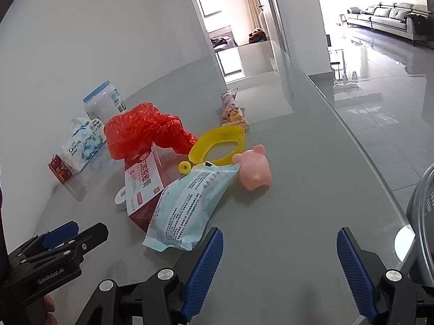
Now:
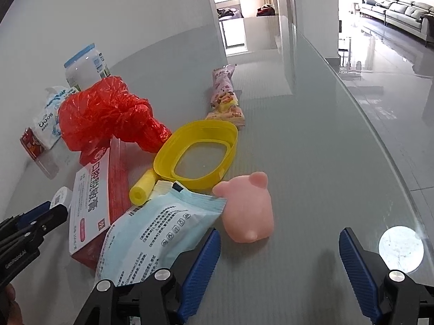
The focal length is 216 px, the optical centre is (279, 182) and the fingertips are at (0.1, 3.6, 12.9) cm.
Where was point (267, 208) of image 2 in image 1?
[265, 164]
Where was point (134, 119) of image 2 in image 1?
[171, 129]
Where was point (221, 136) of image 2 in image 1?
[232, 136]
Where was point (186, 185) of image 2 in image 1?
[213, 163]
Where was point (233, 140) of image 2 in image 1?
[241, 137]
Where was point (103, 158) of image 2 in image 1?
[149, 158]
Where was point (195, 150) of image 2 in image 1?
[215, 148]
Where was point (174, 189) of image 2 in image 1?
[206, 165]
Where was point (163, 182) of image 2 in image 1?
[197, 165]
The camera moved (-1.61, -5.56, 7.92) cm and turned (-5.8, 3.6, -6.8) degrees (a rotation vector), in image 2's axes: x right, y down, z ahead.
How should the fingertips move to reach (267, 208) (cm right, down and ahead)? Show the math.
Same point in image 1: (265, 164)
Lens distortion: small
Without the rotation = (265, 164) rotated by (5.8, -3.6, 6.8) degrees = (255, 139)
Shift in y = 139 - 208 = -69 px
Pixels from centre = 139 - 182 = -43 px
Depth = (focal length × move down - pixels from centre × move ahead) / shift = (216 × (-5.56) - (-43) × 7.92) / (-69) = (-1200.96 - (-340.56)) / (-69) = -860.4 / (-69) = 12.5 cm
Right of the camera = (x - centre x) × depth / focal length = (267 - 279) × 12.5 / 216 = -0.7 cm
Down from the camera = (y - centre y) × depth / focal length = (208 - 182) × 12.5 / 216 = 1.5 cm
From the fingertips = (right, down, depth) - fingertips = (-0.7, 1.5, 12.5) - (0.1, 3.6, 12.9) = (-0.8, -2.1, -0.4) cm
Would the fingertips close on that exact spot? no
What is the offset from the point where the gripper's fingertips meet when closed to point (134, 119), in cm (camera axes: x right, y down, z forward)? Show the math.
Same point in image 1: (171, 129)
Lens distortion: large, but it has little effect on this depth
Without the rotation = (171, 129) rotated by (5.8, -3.6, 6.8) degrees = (158, 89)
Shift in y = 89 - 119 = -30 px
Pixels from centre = 89 - 182 = -93 px
Depth = (focal length × move down - pixels from centre × move ahead) / shift = (216 × (-5.56) - (-93) × 7.92) / (-30) = (-1200.96 - (-736.56)) / (-30) = -464.4 / (-30) = 15.5 cm
Right of the camera ≈ -13.0 cm
Down from the camera ≈ -5.6 cm
From the fingertips = (right, down, depth) - fingertips = (-13.0, -5.6, 15.5) - (0.1, 3.6, 12.9) = (-13.1, -9.2, 2.6) cm
Would the fingertips close on that exact spot? no
